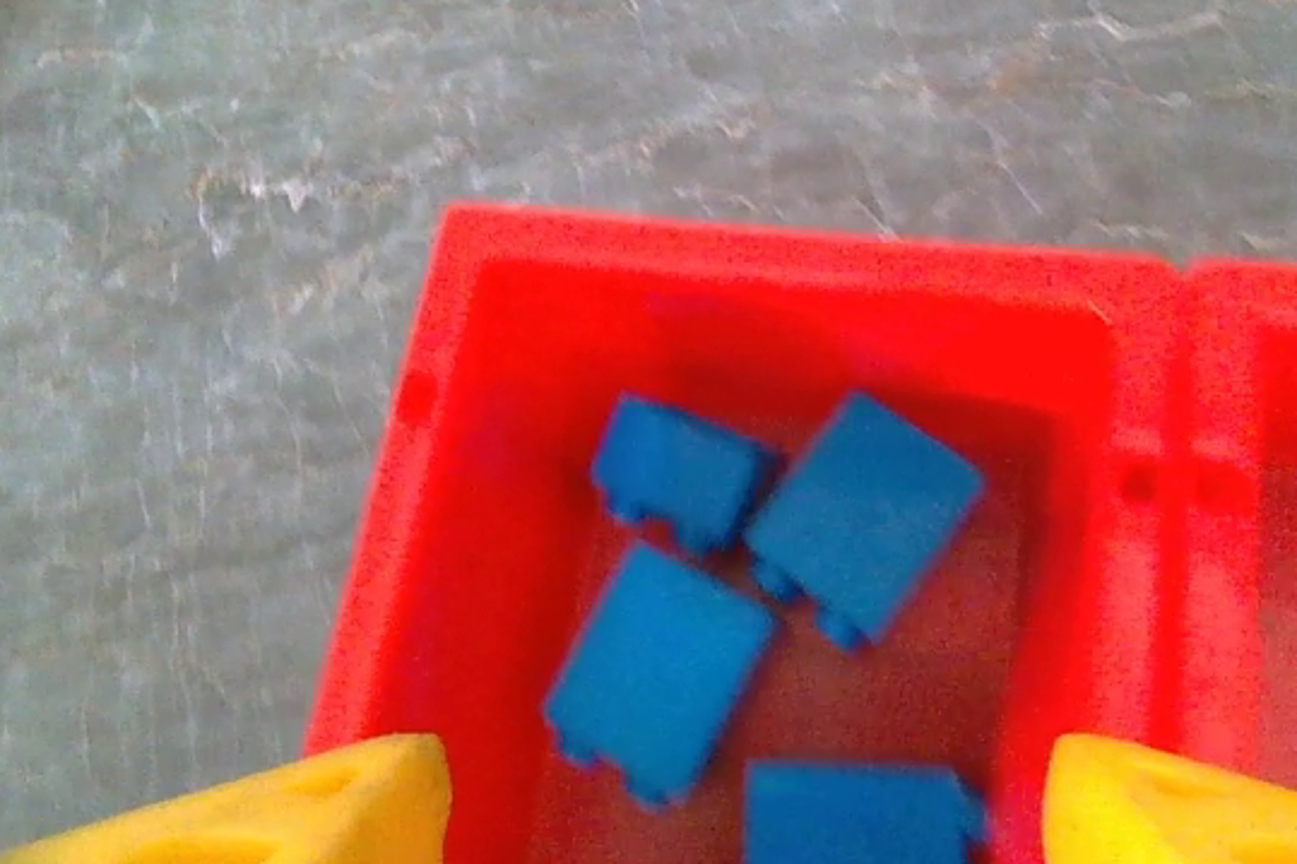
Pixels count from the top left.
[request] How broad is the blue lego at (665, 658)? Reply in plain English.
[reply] The estimated width of the blue lego at (665, 658) is 32 millimetres.
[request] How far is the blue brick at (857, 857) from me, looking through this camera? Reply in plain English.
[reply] From where the picture was taken, the blue brick at (857, 857) is about 164 millimetres away.
